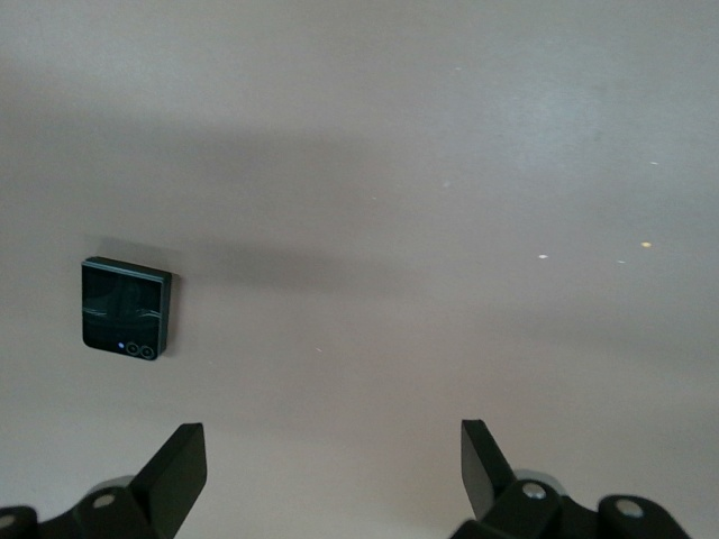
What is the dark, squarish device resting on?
It is resting on a plain greyish surface.
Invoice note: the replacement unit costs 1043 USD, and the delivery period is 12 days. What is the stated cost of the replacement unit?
1043 USD
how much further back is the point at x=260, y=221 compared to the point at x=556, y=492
Approximately 25.4 cm.
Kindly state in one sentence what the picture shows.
The picture shows a compact black device, apparently a folded phone, on a plain grey surface, with the two black fingers of a gripper in the foreground.
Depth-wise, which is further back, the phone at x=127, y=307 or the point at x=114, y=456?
The point at x=114, y=456.
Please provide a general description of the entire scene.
A plain, greyish surface fills most of the view, with soft shadows and a few tiny light specks on it. A dark, squarish device resembling a folded phone lies towards the left. Two black gripper fingers with visible screw heads extend into the view from the bottom edge.
